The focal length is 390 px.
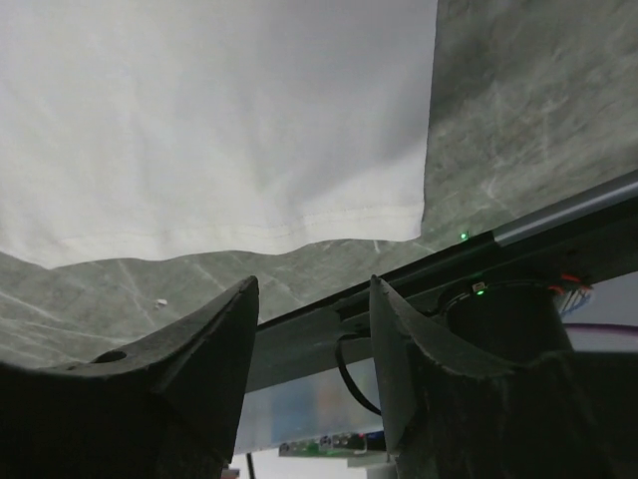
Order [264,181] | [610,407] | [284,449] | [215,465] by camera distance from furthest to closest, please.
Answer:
1. [284,449]
2. [264,181]
3. [215,465]
4. [610,407]

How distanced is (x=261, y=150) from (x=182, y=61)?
0.139 ft

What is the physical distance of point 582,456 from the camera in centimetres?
3.1

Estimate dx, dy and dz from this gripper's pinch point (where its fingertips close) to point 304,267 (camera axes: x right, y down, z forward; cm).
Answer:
(-0.8, -0.1, 8.0)

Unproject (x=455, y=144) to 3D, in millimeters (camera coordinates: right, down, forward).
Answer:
(50, -37, 154)

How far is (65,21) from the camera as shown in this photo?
0.107 metres

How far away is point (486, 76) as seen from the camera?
12.9 cm

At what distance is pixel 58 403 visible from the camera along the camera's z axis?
4.5 centimetres

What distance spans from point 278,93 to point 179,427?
0.102m

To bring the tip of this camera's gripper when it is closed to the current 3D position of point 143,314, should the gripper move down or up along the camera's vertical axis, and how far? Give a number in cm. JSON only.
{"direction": "down", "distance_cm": 3.5}

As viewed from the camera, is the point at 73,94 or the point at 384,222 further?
the point at 384,222

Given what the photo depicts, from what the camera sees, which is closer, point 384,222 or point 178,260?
point 384,222

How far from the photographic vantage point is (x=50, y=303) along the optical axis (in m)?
0.249

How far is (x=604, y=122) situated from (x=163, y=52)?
0.159 m

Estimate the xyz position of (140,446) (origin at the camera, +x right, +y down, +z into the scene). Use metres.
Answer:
(-0.030, 0.033, 0.061)

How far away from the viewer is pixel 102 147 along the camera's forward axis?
145 mm

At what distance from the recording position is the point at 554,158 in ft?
0.537

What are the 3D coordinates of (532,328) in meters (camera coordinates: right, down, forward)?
(0.109, 0.049, 0.207)

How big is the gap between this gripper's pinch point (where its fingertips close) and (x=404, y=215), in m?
0.067

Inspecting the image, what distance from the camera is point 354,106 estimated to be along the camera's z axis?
13.7 centimetres

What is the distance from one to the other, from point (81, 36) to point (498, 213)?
0.183 m

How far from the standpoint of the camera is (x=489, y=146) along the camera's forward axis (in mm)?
156

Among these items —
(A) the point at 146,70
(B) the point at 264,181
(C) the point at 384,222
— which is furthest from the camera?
(C) the point at 384,222

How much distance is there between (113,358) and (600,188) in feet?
0.671

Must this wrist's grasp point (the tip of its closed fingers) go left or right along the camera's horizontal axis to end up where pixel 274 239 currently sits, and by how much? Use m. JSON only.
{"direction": "left", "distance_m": 0.021}

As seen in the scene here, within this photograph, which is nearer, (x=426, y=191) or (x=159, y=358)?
(x=159, y=358)

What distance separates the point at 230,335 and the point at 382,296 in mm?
45
